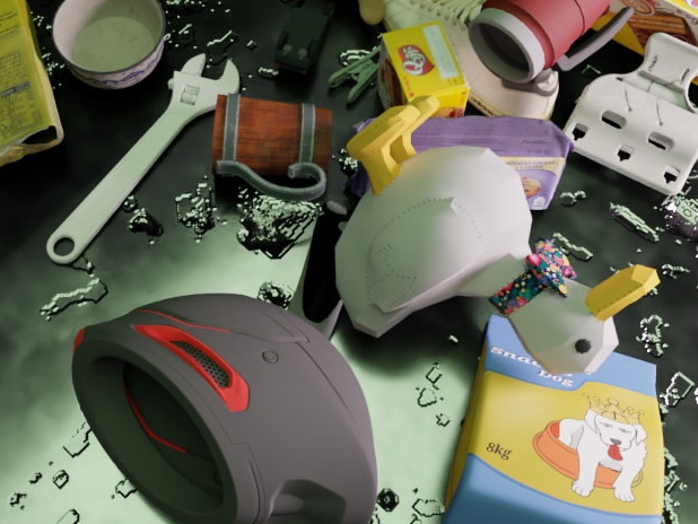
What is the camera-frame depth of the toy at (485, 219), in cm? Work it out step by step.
Edges: (346, 145), (612, 352)
Real span across the view: about 28.2 cm
Span in pixels = sqrt((612 - 346)^2 + (352 - 145)^2) = 337 px
Focal length: about 1040 px
Depth = focal length * real span / span in pixels = 1040 * 28.2 / 337 = 87.0 cm
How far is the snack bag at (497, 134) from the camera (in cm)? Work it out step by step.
Edges: (357, 169), (559, 183)
Real span across the view: about 19.2 cm
Span in pixels = sqrt((559 - 357)^2 + (183 - 169)^2) = 202 px
Depth = focal length * real span / span in pixels = 1040 * 19.2 / 202 = 98.9 cm
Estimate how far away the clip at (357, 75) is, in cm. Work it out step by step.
Edges: (331, 89), (376, 45)
Real span across the view: about 6.5 cm
Span in pixels = sqrt((376 - 331)^2 + (89 - 45)^2) = 63 px
Depth = focal length * real span / span in pixels = 1040 * 6.5 / 63 = 107.3 cm
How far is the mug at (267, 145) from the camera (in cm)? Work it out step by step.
Edges: (212, 147), (330, 147)
Real span across the view: about 11.3 cm
Span in pixels = 330 - 212 = 118 px
Depth = focal length * real span / span in pixels = 1040 * 11.3 / 118 = 99.6 cm
